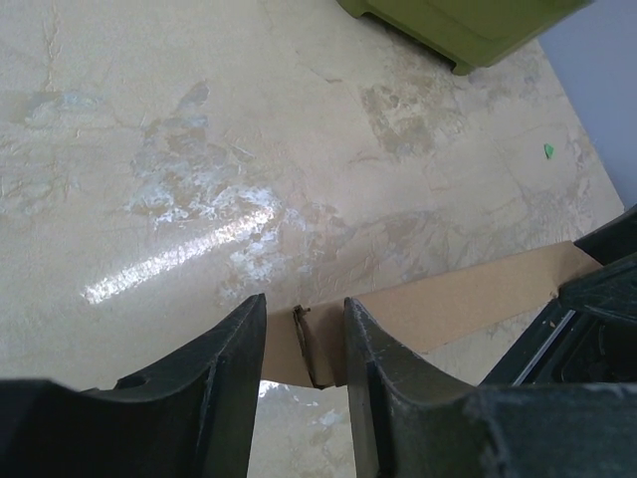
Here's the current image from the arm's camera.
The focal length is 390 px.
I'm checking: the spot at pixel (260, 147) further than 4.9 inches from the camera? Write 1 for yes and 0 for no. 1
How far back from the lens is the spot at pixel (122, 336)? 0.229 meters.
